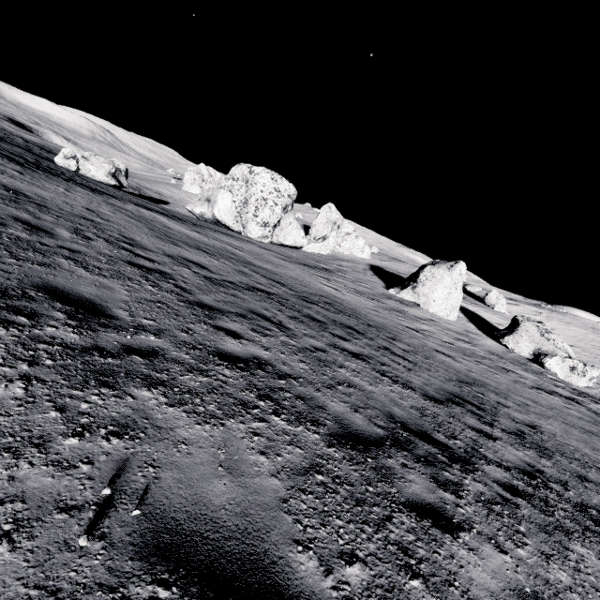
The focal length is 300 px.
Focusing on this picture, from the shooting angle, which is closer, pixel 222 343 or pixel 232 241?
pixel 222 343

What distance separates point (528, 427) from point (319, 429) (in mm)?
7985

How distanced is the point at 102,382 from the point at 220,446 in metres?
1.38

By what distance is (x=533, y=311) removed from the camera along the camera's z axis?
39750 millimetres

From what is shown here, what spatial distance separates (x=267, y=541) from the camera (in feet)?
7.28

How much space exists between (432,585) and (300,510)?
121 centimetres

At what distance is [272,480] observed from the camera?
2.79 meters

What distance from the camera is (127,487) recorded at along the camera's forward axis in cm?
215

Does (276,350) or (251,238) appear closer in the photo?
(276,350)

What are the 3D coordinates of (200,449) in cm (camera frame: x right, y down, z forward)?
(-92, 138, 277)

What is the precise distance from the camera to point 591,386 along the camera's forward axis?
20.6 metres

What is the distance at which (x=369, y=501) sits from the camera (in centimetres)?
308

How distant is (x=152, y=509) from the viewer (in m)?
2.09

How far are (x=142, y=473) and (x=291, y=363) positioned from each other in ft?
11.4

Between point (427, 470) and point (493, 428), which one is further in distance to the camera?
point (493, 428)

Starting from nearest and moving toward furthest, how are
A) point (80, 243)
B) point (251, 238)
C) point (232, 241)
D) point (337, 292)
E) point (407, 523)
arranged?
point (407, 523)
point (80, 243)
point (337, 292)
point (232, 241)
point (251, 238)

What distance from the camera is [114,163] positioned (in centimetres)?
3192

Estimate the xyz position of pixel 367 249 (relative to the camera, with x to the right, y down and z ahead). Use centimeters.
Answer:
(1072, -791, 4731)

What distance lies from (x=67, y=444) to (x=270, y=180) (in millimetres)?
31136

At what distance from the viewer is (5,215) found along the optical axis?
6.70 meters

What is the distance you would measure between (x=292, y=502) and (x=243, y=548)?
0.64 meters

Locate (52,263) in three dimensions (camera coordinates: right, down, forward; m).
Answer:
(-4.35, -0.63, 5.26)

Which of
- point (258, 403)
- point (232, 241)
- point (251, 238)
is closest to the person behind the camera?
point (258, 403)
